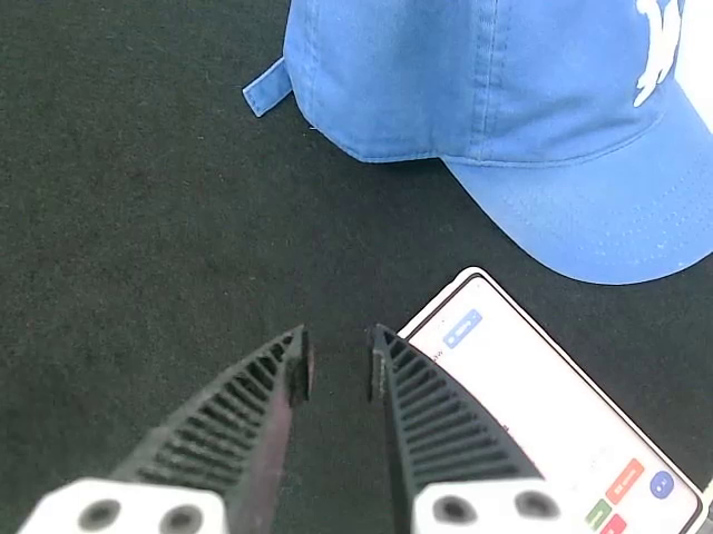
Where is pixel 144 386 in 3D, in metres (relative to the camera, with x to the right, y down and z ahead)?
(-0.093, 0.057, 0.230)

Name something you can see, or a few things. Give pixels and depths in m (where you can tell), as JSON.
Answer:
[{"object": "blue cap", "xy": [501, 110]}, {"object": "phone", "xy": [546, 412], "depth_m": 0.243}]

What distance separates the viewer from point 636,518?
0.236 m

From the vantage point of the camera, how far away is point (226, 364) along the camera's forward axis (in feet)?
0.771

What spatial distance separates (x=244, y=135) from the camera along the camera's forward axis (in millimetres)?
253

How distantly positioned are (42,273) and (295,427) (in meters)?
0.137

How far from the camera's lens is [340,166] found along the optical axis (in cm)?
25.5

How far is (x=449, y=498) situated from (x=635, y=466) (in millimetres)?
213

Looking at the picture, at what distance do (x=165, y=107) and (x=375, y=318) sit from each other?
0.485 feet

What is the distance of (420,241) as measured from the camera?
25.3 cm

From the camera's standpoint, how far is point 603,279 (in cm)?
25.2

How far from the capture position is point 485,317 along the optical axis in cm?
24.8

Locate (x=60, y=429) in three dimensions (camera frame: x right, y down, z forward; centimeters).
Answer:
(-12.8, 7.5, 22.4)

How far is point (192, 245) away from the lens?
0.242 m

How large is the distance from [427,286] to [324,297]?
51 mm
